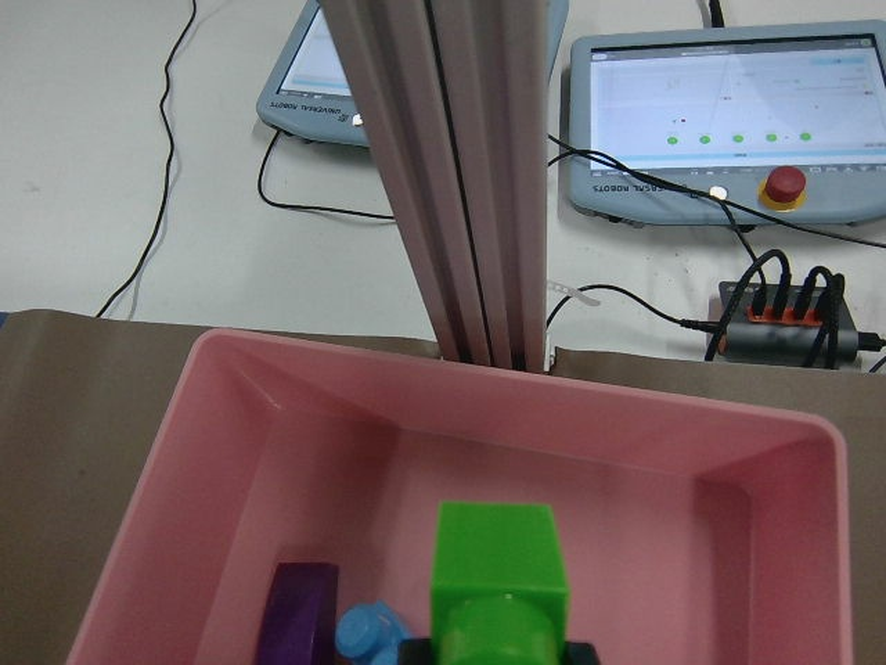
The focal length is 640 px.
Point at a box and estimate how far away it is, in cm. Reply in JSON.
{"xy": [299, 450], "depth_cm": 41.9}
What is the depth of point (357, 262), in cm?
61.3
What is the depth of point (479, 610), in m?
0.14
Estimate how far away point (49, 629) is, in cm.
39.4
